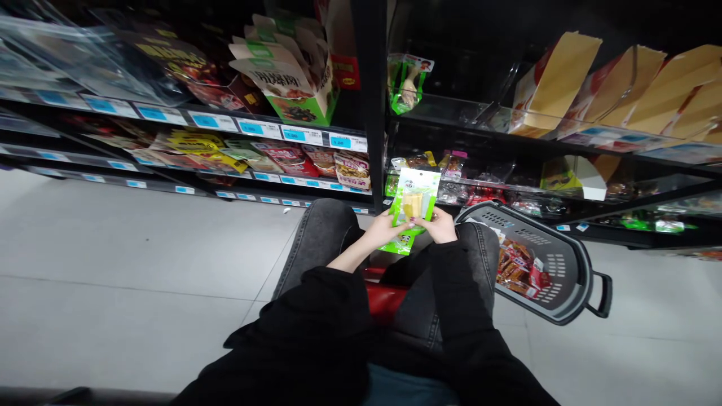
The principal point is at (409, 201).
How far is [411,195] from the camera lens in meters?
0.368

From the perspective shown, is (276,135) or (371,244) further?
(276,135)

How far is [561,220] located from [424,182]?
0.979 meters

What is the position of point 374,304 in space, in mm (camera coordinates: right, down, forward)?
(-78, 307, 407)

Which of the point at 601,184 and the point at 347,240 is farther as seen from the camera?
the point at 601,184

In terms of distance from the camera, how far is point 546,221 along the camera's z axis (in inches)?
38.33

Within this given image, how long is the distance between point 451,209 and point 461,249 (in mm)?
594

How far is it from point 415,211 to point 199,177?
1.066 m

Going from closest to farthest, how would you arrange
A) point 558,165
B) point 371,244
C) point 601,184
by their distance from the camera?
1. point 371,244
2. point 601,184
3. point 558,165

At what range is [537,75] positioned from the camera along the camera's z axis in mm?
350

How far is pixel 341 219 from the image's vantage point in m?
0.395

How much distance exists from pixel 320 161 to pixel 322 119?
18.9 centimetres

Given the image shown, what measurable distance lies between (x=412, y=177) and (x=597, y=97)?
0.420 m

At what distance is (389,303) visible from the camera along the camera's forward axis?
40.7 cm

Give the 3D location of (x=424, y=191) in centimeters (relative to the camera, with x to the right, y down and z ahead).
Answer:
(3.1, -2.7, 37.4)

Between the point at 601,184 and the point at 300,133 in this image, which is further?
the point at 601,184

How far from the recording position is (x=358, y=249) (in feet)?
1.057

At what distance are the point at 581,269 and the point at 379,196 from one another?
0.791 meters

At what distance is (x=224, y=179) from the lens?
85.0 cm

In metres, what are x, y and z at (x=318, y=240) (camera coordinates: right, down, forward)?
(-0.176, 0.100, 0.350)

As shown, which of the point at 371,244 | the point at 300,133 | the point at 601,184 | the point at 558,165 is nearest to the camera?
the point at 371,244

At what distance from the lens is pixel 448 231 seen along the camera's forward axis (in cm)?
34.9

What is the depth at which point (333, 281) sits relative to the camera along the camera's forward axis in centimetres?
28.5
